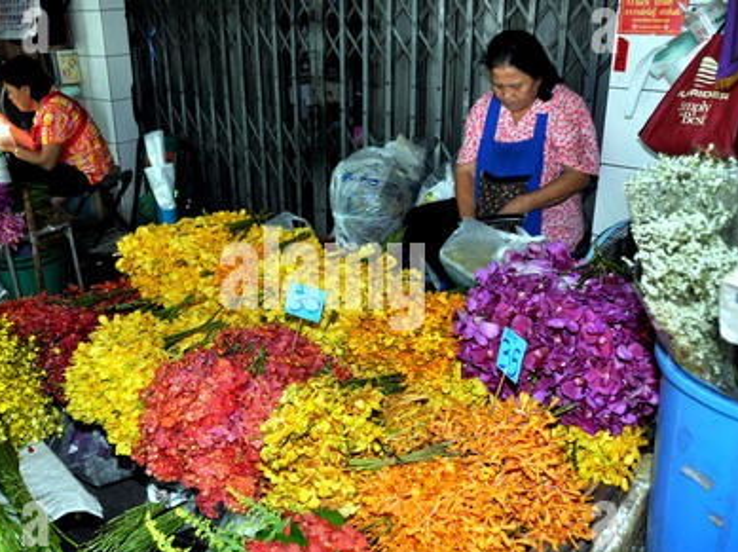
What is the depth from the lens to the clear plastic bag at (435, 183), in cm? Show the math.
Edges: (447, 161), (447, 199)
True size parallel to the image plane ≈ 22.9 cm
Size in the image = 199 − 161 = 38 px
Focal length ≈ 670 px
Depth = focal length × true size ÷ size in the image = 670 × 22.9 ÷ 38 = 403.8 cm
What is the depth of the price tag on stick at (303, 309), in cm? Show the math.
Edges: (309, 285), (293, 347)
True size parallel to the image plane ≈ 20.3 cm
Size in the image = √((309 − 293)² + (347 − 285)²) = 64 px
Depth = focal length × true size ÷ size in the image = 670 × 20.3 ÷ 64 = 212.5 cm
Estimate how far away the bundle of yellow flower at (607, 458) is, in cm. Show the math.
Edges: (560, 440), (648, 440)
True size parallel to the image plane ≈ 24.3 cm
Size in the image = 648 − 560 = 88 px
Depth = focal length × true size ÷ size in the image = 670 × 24.3 ÷ 88 = 185.0 cm
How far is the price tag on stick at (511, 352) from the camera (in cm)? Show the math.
Edges: (506, 327), (516, 383)
True size parallel to the image plane ≈ 15.9 cm
Size in the image = √((516 − 506)² + (383 − 327)²) = 57 px
Depth = focal length × true size ÷ size in the image = 670 × 15.9 ÷ 57 = 186.9 cm
